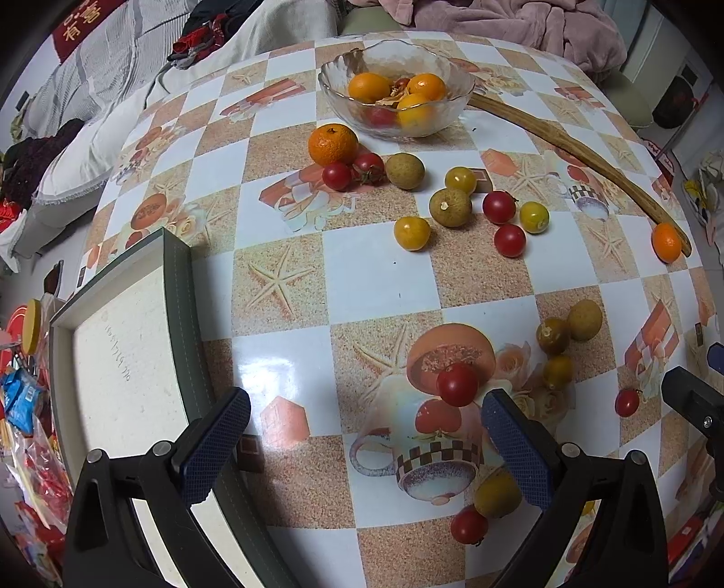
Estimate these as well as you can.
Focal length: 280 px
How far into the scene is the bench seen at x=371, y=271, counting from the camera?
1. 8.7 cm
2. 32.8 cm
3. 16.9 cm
3. 16.9 cm
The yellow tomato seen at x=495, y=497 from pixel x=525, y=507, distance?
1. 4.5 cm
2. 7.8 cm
1. 4.5 cm
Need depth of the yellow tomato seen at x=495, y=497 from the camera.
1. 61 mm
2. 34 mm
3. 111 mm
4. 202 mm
3. 111 mm
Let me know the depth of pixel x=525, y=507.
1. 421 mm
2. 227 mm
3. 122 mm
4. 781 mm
3. 122 mm
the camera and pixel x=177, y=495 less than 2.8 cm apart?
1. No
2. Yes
1. No
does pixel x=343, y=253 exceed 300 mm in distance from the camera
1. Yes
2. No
2. No
